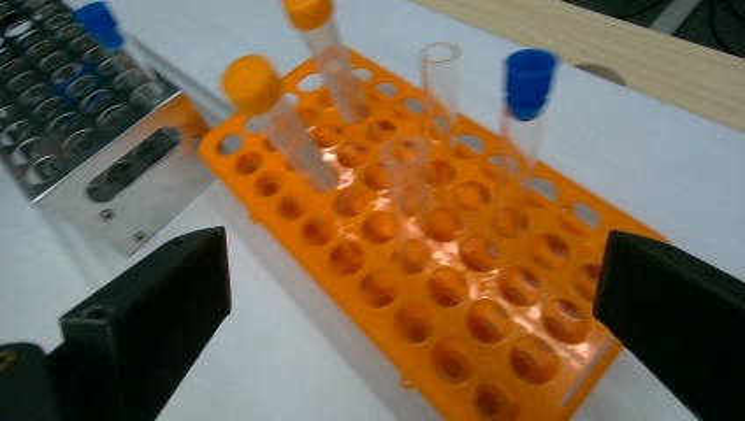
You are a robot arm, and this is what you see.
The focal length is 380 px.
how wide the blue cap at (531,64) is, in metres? 0.013 metres
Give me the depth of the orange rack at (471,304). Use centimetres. 16.7 centimetres
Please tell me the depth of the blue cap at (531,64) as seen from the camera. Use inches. 4.7 inches
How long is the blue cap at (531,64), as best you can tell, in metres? 0.022 metres
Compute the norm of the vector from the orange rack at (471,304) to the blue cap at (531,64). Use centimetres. 10.0 centimetres
